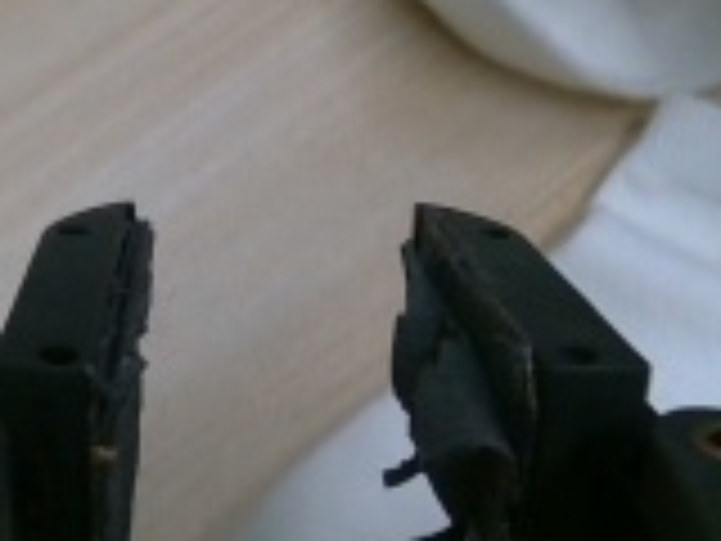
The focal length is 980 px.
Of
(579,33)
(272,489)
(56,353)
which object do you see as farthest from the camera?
(579,33)

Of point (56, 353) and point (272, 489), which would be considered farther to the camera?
point (272, 489)

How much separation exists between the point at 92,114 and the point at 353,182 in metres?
0.048

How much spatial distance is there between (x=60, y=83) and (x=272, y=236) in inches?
1.94

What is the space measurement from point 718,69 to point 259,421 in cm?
11.6

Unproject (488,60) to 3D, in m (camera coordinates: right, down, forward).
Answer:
(0.024, -0.041, 0.195)

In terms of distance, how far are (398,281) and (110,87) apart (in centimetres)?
6.3

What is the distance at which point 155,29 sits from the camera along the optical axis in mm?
183

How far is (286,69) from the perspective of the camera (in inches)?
7.25

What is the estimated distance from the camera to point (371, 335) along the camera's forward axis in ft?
0.529

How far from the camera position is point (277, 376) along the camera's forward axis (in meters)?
0.154

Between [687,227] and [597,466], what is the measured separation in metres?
0.114

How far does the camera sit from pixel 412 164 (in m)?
0.179

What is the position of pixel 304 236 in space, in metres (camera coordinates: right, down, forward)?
(-0.010, -0.006, 0.167)

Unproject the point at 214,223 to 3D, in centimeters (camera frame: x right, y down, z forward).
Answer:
(-2.5, -0.8, 16.5)

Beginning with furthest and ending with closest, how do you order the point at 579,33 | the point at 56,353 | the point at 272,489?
the point at 579,33 → the point at 272,489 → the point at 56,353

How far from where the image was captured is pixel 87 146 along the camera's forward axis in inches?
6.59

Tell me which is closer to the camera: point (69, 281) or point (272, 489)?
point (69, 281)

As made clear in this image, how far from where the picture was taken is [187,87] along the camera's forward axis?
0.178 m

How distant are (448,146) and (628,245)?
3.6cm

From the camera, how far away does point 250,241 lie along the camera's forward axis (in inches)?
6.49

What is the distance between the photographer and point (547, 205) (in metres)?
0.181
